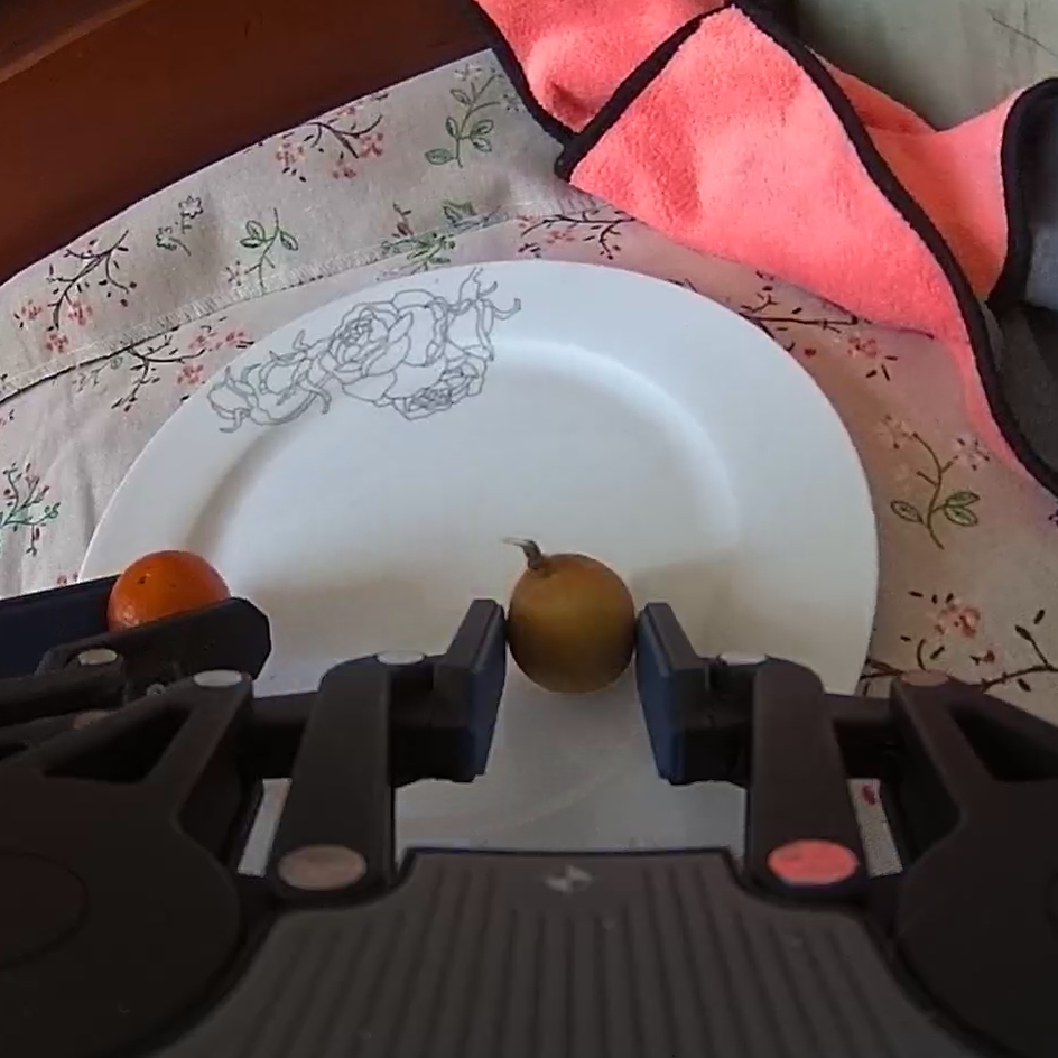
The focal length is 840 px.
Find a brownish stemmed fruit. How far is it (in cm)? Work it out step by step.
Pixel: (572, 623)
Edge pixels: (569, 694), (574, 553)
Span in the image = √((574 - 569)² + (694 - 553)²) = 141 px
Real span ≈ 2.5 cm
Distance from the camera = focal length × real span / span in the image = 840 × 2.5 / 141 = 14.9 cm
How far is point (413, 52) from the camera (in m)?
0.301
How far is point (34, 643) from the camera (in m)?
0.151
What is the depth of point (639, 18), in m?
0.264
